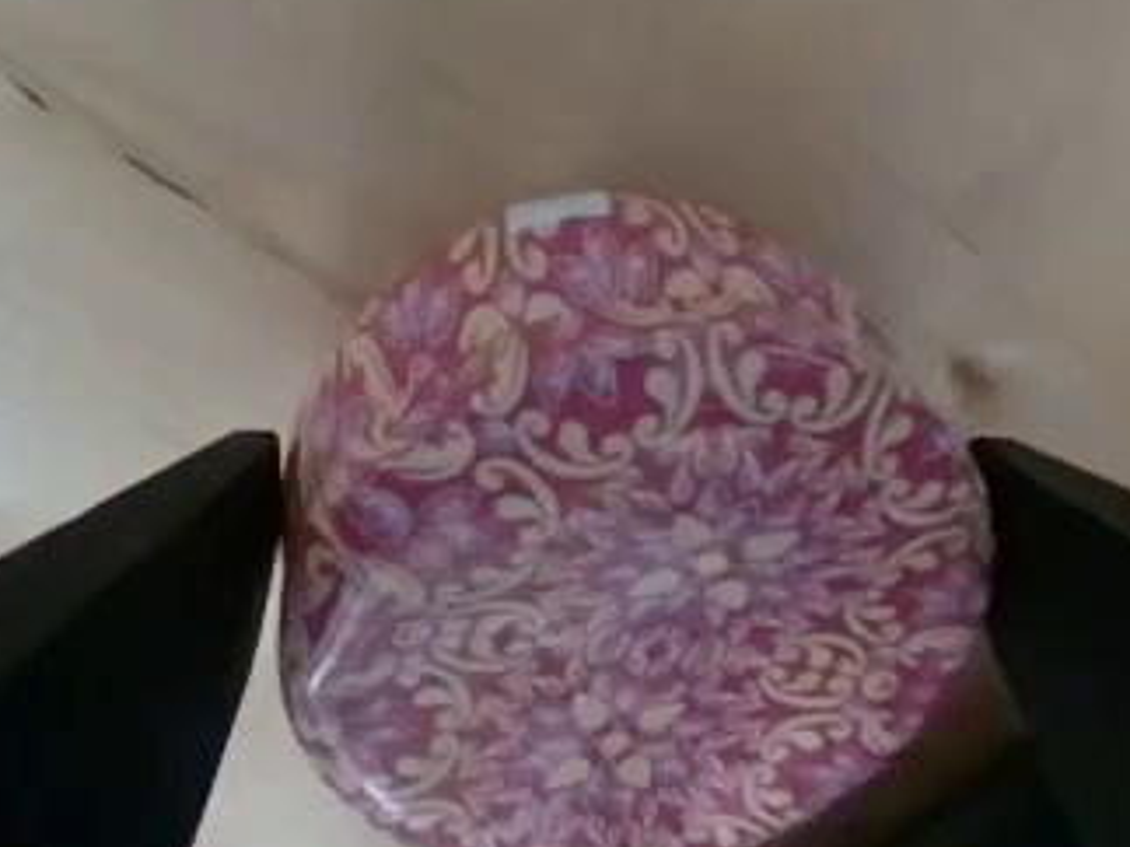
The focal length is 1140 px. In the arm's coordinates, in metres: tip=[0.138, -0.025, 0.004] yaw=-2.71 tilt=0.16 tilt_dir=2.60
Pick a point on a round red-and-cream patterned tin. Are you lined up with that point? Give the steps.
Round red-and-cream patterned tin: at (620, 526)
Going straight down, the gripper lands at: (640, 487)
Offset right in the picture ≈ -0.005 m
Offset up in the picture ≈ 0.012 m, after correcting for the viewing angle (in raw pixels, the point is below the landing spot)
Picture right, in the arm's axes = (cos(yaw), sin(yaw)) = (cos(-2.71), sin(-2.71)) = (-0.908, -0.418)
Picture up, in the arm's axes = (-sin(yaw), cos(yaw)) = (0.418, -0.908)
Move = offset right × picture right + offset up × picture up = -0.005 × (-0.908, -0.418) + 0.012 × (0.418, -0.908) = (0.010, -0.009) m
Target = tip + move = (0.138, -0.025) + (0.010, -0.009) = (0.148, -0.034) m
Length of the move = √(0.010² + (-0.009)²) = 0.013 m
Lined up (within 0.02 m)? 0.013 < 0.02, so yes
